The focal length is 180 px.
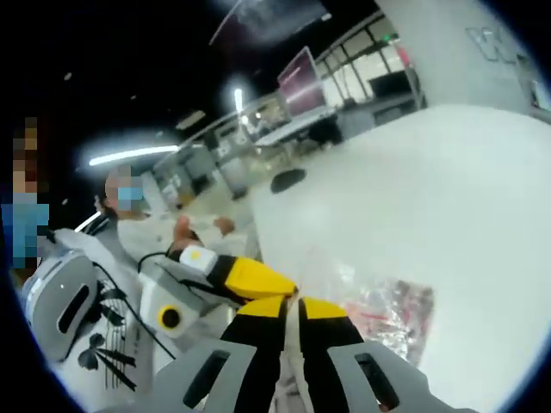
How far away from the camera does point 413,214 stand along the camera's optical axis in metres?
0.191

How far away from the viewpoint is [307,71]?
47.7cm

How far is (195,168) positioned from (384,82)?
14.753 feet

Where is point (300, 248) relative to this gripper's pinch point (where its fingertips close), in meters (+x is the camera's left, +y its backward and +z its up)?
(-0.005, -0.116, 0.008)

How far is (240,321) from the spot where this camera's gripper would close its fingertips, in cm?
6.2

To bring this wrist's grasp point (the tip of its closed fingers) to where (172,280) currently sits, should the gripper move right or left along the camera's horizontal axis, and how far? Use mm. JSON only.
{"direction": "left", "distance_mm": 122}

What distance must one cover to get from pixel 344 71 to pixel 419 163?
4567 millimetres

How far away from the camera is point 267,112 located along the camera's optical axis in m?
4.149

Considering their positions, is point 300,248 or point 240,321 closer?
point 240,321

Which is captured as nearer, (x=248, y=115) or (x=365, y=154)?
(x=365, y=154)

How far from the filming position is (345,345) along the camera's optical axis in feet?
0.194

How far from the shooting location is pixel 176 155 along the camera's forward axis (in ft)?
12.528

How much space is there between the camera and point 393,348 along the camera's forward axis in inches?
3.48

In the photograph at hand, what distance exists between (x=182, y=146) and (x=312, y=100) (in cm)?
452.7

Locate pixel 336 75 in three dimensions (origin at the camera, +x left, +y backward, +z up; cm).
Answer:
(-124.5, -358.2, 356.4)

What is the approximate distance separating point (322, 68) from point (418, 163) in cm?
528.7

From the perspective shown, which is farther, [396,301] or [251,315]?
[396,301]

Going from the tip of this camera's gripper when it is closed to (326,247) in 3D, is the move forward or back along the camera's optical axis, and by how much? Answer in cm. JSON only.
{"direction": "forward", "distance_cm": 9.3}

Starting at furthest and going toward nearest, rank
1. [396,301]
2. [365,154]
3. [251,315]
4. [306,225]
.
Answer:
[365,154]
[306,225]
[396,301]
[251,315]

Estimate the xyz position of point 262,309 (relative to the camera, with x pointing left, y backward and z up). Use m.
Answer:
(0.014, -0.090, -0.053)

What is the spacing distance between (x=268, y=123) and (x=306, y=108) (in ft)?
13.480

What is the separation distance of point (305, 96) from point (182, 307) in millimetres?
721

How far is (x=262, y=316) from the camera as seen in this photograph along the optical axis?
8.3 centimetres

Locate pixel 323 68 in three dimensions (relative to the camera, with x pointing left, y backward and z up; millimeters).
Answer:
(-971, -3762, 3985)

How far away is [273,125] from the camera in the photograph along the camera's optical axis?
4228mm

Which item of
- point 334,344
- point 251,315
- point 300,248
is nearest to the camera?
point 334,344

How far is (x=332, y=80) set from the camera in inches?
149.64
